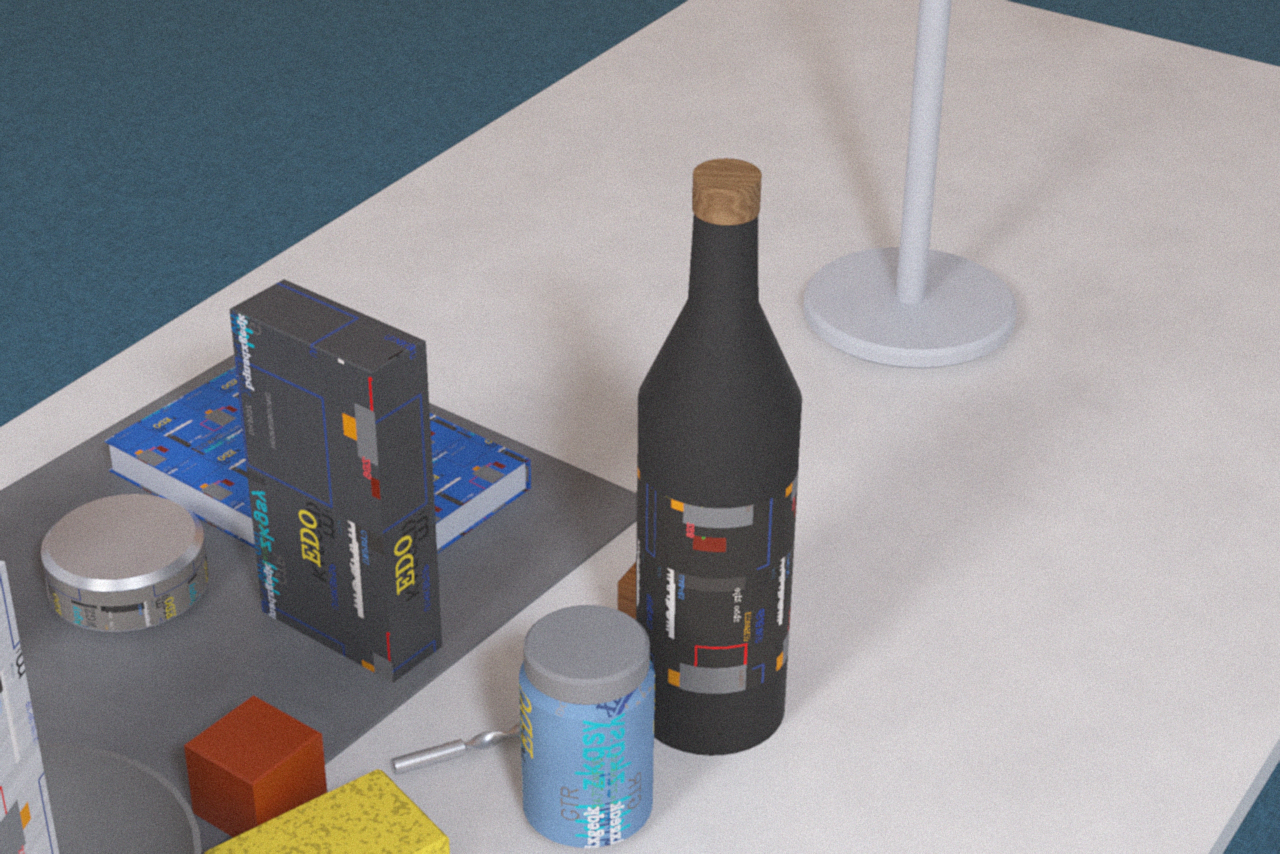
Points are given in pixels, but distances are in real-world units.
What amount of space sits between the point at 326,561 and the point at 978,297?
1.698 ft

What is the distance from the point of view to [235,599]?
120.5 centimetres

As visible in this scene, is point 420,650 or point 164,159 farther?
point 164,159

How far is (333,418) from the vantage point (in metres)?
1.079

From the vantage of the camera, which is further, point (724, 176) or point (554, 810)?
point (554, 810)

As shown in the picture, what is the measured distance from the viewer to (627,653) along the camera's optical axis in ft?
3.317

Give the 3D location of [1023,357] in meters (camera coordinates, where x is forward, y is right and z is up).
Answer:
(1.422, 0.242, 0.044)

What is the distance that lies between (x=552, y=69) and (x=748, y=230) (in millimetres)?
2563

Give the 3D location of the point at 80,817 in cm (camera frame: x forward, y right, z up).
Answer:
(103.9, -25.8, -18.0)

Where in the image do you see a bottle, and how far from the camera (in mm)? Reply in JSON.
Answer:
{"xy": [718, 488], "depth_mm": 1020}

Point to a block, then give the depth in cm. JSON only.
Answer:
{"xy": [254, 767], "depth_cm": 102.9}

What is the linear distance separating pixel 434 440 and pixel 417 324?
0.173 meters

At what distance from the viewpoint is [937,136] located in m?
1.387

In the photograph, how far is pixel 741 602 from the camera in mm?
1058

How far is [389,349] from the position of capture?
106.1cm

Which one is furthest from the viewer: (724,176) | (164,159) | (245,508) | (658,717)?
(164,159)

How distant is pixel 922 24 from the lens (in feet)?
4.416

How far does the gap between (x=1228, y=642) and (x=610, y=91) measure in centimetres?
74.9

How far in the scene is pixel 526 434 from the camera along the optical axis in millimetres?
1345
